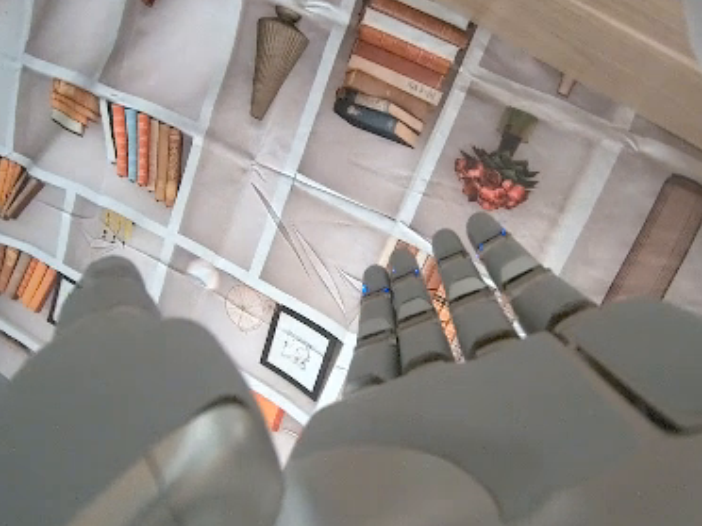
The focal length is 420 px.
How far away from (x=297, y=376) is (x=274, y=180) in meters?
0.260

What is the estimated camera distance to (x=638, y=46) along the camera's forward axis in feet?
1.057

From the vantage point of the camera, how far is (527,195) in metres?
0.488

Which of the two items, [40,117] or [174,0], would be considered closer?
[174,0]

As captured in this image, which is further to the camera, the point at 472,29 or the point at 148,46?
the point at 148,46

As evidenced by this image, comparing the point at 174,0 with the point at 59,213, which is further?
the point at 59,213

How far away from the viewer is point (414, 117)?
51.4cm

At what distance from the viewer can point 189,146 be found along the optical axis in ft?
2.029

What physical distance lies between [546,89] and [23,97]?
79.1cm

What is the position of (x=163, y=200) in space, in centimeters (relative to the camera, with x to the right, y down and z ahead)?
(-28.1, -8.6, 64.6)

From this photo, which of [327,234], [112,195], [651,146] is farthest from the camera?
[112,195]

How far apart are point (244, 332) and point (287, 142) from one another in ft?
0.867

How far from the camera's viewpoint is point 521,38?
448 millimetres

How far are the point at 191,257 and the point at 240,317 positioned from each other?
0.372 feet

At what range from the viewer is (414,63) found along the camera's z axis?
505 mm

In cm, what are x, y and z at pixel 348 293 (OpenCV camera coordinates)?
(-0.2, 3.8, 57.1)

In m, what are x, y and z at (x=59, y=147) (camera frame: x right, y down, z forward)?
(-0.457, -0.166, 0.682)

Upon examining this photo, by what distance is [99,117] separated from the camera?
64.7cm

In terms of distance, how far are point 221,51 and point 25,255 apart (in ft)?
1.627

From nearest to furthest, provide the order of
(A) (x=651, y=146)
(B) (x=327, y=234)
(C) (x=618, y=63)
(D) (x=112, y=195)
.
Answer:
(C) (x=618, y=63) → (A) (x=651, y=146) → (B) (x=327, y=234) → (D) (x=112, y=195)

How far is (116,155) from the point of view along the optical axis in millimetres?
659

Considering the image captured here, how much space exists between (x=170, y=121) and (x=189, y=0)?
5.92 inches

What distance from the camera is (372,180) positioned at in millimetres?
540
